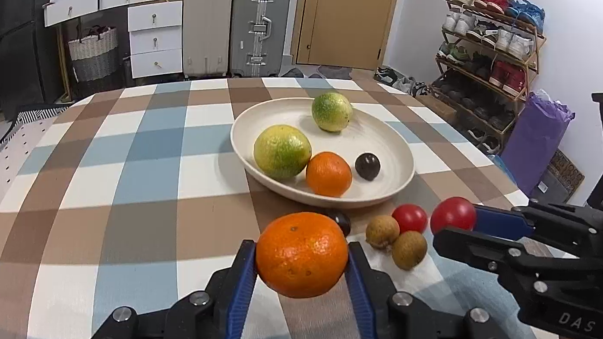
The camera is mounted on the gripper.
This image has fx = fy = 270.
From this photo, how wide is the dark plum? A rough figure will do.
About 27 millimeters.
I'm trying to figure out if the shoe rack or the table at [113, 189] is closer to the camera. Which?
The table.
